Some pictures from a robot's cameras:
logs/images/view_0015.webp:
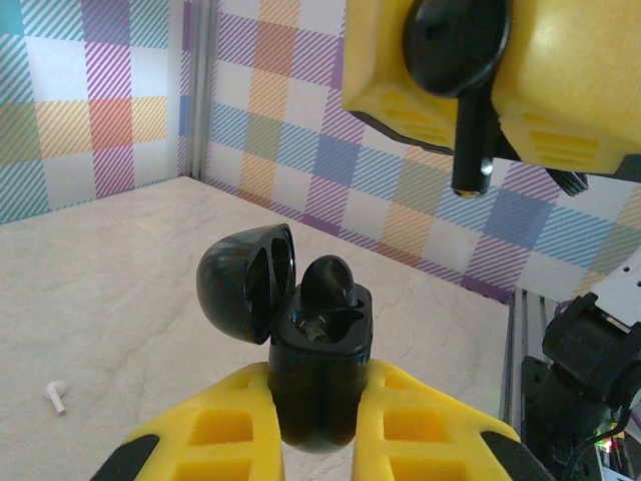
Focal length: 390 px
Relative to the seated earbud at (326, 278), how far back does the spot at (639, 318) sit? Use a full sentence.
The additional distance from the camera to the spot at (639, 318), beyond the seated earbud at (326, 278), is 25.0 centimeters.
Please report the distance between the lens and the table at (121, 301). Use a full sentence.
The table at (121, 301) sits 47.8 centimeters from the camera.
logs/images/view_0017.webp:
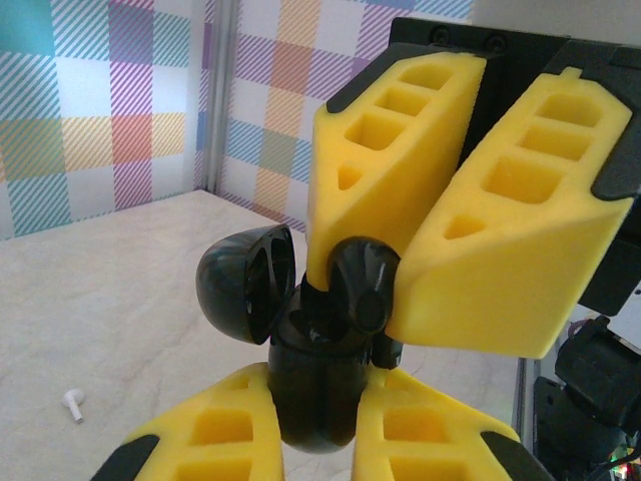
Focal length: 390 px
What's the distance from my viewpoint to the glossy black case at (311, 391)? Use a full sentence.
Along the camera's viewing axis, the glossy black case at (311, 391) is 7.1 centimeters out.
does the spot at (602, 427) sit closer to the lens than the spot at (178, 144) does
Yes.
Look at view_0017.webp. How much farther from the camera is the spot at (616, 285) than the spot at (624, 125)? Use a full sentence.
From the viewpoint, the spot at (616, 285) is farther than the spot at (624, 125) by approximately 4.0 centimeters.
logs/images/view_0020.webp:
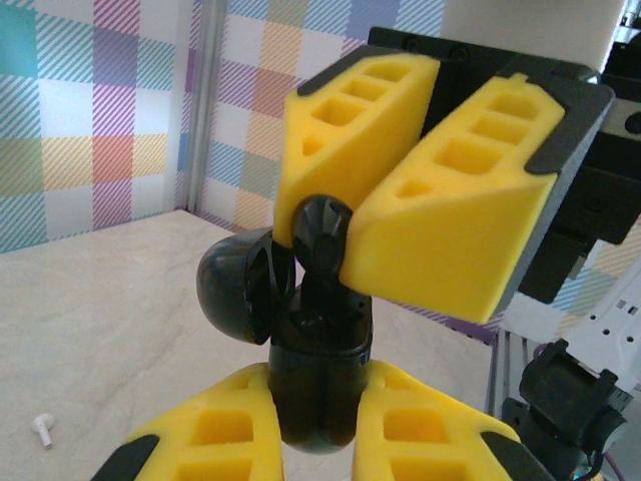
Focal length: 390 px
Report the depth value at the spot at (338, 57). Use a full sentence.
The z-distance from the camera to the spot at (338, 57) is 74.0 centimeters.
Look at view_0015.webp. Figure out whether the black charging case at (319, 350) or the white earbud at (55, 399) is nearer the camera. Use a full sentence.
The nearer to the camera, of the white earbud at (55, 399) and the black charging case at (319, 350), is the black charging case.
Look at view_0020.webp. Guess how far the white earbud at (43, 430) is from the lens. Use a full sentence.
The depth at the white earbud at (43, 430) is 34.5 centimeters.
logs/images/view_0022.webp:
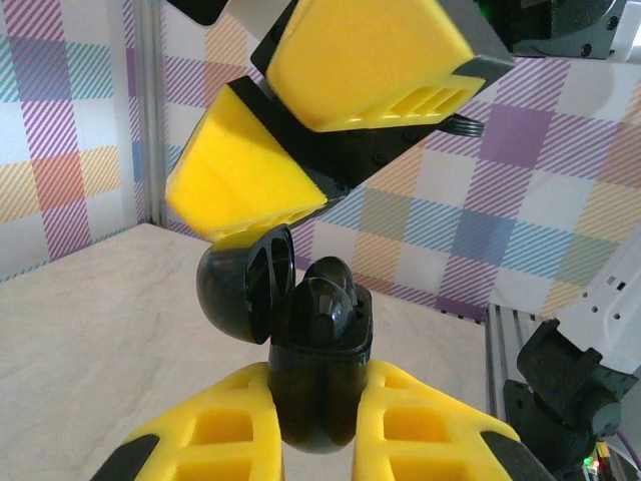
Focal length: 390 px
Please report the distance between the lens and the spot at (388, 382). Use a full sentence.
The distance between the lens and the spot at (388, 382) is 7.9 centimeters.
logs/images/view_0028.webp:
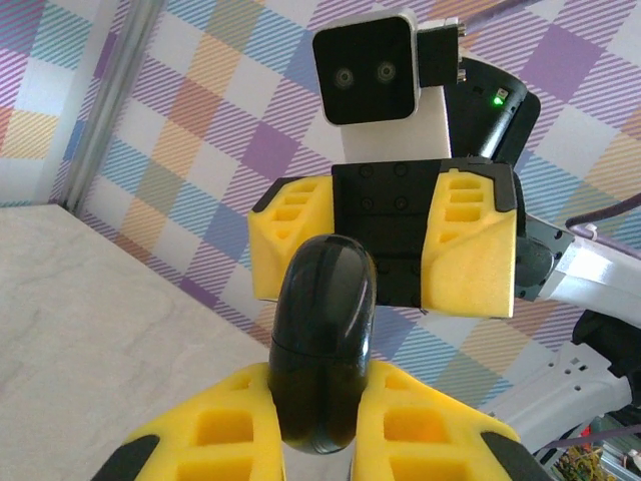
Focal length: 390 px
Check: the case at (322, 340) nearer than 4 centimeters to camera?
No.
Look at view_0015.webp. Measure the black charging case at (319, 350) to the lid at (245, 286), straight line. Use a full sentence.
The real-world distance between the black charging case at (319, 350) and the lid at (245, 286) is approximately 1.8 centimeters.
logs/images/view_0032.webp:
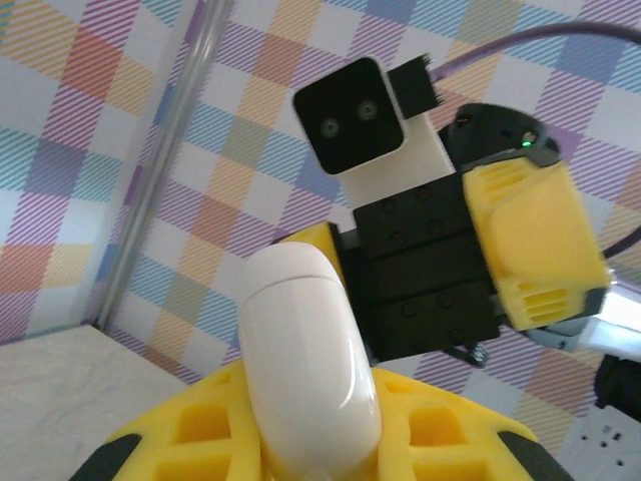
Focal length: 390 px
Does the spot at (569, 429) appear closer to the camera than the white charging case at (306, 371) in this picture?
No.
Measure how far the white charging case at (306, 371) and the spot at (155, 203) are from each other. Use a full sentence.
distance from the white charging case at (306, 371) to the spot at (155, 203) is roughly 86.9 centimeters
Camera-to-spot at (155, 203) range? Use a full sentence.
Looking through the camera, the spot at (155, 203) is about 84.7 centimeters away.
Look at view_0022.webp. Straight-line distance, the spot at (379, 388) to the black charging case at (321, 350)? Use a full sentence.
The black charging case at (321, 350) lies at a distance from the spot at (379, 388) of about 1.4 centimeters.
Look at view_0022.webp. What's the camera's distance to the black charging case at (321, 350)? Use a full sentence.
The black charging case at (321, 350) is at a depth of 7.0 centimeters.
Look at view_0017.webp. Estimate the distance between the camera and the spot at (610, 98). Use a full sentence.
The depth of the spot at (610, 98) is 7.5 centimeters.
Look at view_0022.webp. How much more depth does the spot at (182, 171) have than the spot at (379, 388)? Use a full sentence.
The depth of the spot at (182, 171) exceeds that of the spot at (379, 388) by 3.5 centimeters.
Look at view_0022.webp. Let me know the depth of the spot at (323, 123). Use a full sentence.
The camera sees the spot at (323, 123) at a depth of 7.6 centimeters.
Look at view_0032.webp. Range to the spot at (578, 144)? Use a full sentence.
Relative to the camera, the spot at (578, 144) sits at a depth of 65.9 centimeters.
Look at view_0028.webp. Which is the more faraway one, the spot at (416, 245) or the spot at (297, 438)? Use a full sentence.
Measured from the camera, the farther of the spot at (416, 245) and the spot at (297, 438) is the spot at (416, 245).
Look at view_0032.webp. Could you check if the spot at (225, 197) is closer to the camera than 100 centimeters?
Yes.
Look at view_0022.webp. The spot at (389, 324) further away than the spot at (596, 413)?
Yes.
